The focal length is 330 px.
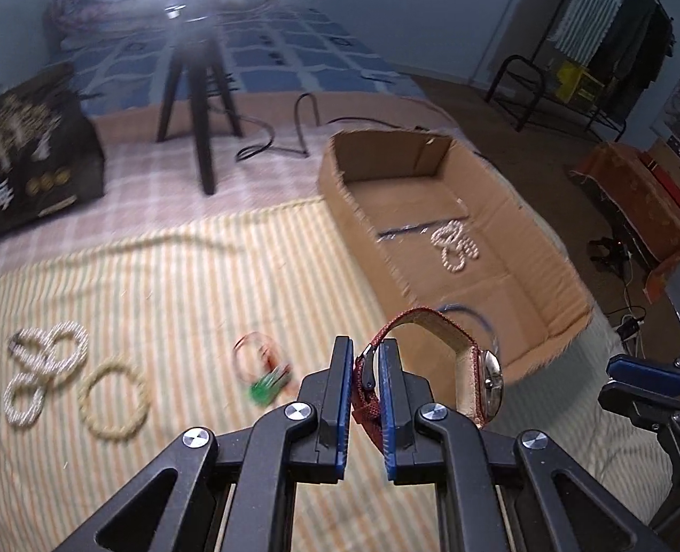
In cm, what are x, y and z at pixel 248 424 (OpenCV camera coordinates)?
(-6.1, 9.7, 19.5)

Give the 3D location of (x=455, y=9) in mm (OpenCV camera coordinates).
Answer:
(619, -1488, 1303)

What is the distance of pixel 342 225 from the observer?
28.3 cm

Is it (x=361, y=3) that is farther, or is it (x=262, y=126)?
(x=361, y=3)

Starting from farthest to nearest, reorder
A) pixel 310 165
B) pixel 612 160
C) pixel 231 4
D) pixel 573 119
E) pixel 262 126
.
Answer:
pixel 573 119 > pixel 612 160 > pixel 231 4 > pixel 262 126 > pixel 310 165

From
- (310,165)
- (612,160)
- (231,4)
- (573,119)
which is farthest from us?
(573,119)

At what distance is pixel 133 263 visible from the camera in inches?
9.42

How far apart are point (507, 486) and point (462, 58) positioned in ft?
7.23

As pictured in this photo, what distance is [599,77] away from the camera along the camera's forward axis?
1381 millimetres

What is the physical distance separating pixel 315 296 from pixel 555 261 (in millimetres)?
227

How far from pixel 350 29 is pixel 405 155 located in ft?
4.83

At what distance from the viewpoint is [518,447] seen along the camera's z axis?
0.198 feet

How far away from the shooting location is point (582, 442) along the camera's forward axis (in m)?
0.22

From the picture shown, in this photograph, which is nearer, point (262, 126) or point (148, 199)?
point (148, 199)

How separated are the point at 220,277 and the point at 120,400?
0.13 metres

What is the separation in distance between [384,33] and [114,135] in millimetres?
1606

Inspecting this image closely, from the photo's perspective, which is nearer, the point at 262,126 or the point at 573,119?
the point at 262,126

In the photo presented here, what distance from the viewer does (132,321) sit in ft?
0.70

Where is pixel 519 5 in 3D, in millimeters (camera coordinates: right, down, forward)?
(1075, -1670, 1279)

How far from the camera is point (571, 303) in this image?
9.94 inches

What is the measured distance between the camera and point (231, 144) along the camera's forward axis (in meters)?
0.36

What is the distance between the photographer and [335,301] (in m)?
0.26

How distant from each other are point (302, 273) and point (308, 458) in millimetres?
210
